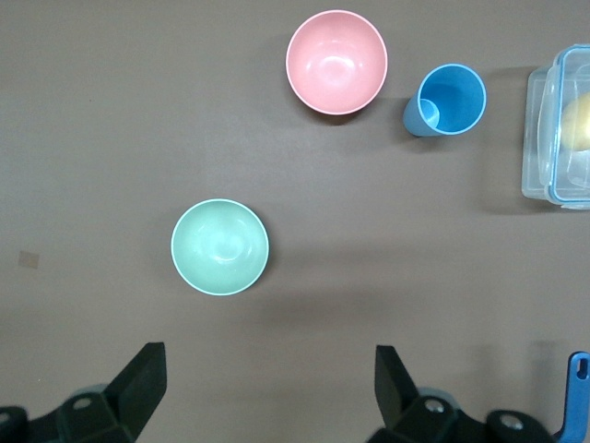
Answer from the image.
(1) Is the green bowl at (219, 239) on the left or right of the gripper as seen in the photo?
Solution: Left
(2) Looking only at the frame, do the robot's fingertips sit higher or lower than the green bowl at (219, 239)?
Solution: Lower
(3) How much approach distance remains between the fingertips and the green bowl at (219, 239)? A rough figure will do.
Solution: 37 centimeters
